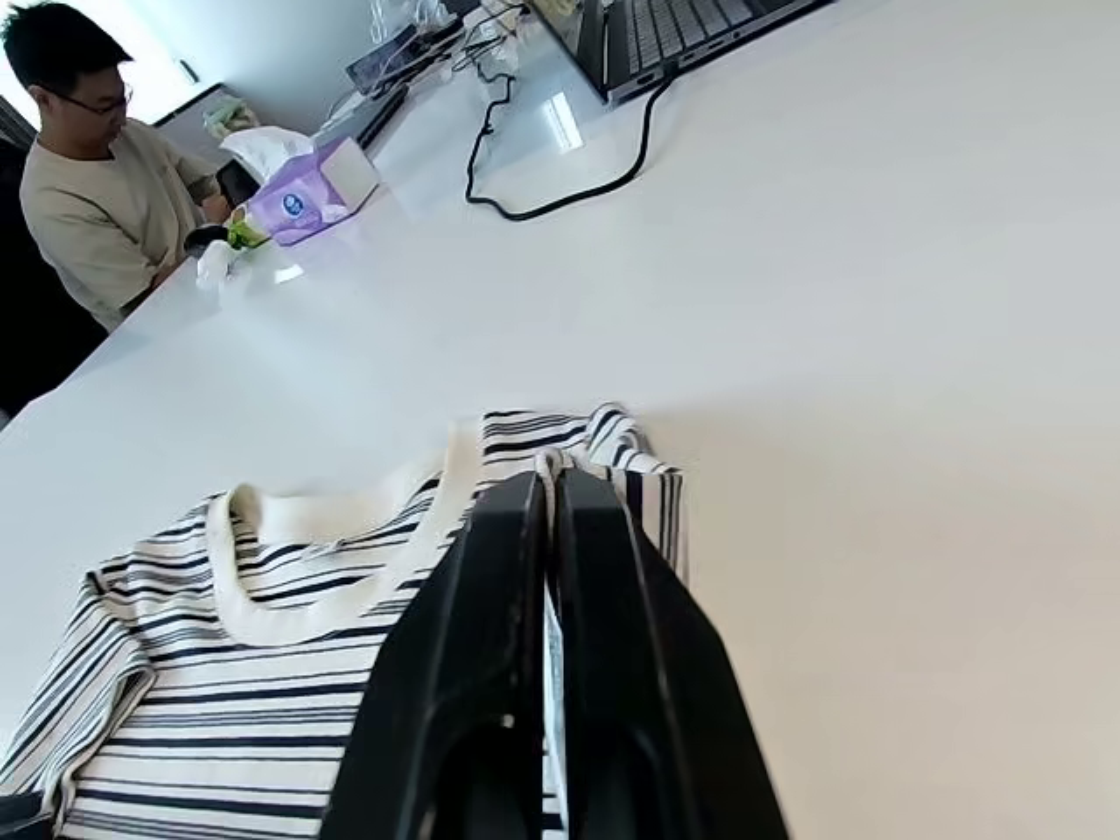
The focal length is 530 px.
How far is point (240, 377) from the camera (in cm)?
47.2
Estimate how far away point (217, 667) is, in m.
0.23
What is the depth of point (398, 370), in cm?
35.3
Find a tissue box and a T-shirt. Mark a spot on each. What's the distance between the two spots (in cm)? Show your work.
Tissue box: pixel (321, 188), depth: about 60.0 cm
T-shirt: pixel (196, 704), depth: about 22.1 cm
Offset in the image plane: about 41.8 cm
Depth offset = 60.0 - 22.1 = 37.9 cm
Total distance = sqrt(offset in the image plane^2 + depth offset^2) = sqrt(41.8^2 + 37.9^2) = 56.4 cm
